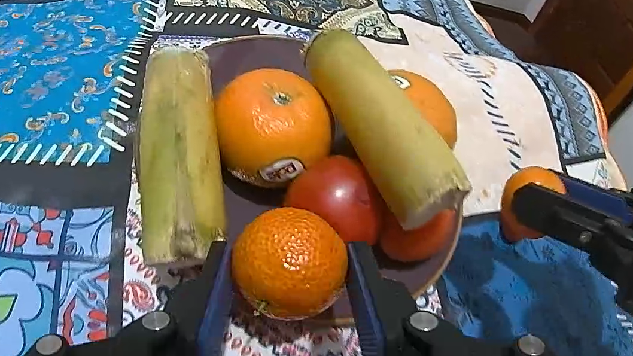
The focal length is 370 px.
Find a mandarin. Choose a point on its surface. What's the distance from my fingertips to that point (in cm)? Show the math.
Where the fingertips would meet: at (291, 254), depth: about 13.1 cm
Mandarin: at (289, 263), depth: about 10.3 cm
Ahead = object depth - fingertip depth = 10.3 - 13.1 = -2.8 cm
Right of the fingertips: about -0.1 cm
Down from the fingertips: about -0.5 cm
Distance = sqrt(ahead^2 + right^2 + down^2) = sqrt((-2.8)^2 + (-0.1)^2 + (-0.5)^2) = 2.8 cm
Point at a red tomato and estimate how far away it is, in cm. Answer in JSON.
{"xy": [336, 203], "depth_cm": 15.1}
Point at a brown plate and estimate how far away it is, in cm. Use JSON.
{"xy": [417, 281], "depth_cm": 17.4}
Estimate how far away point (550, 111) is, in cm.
27.7
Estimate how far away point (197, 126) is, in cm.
15.0
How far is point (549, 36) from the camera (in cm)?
171.4
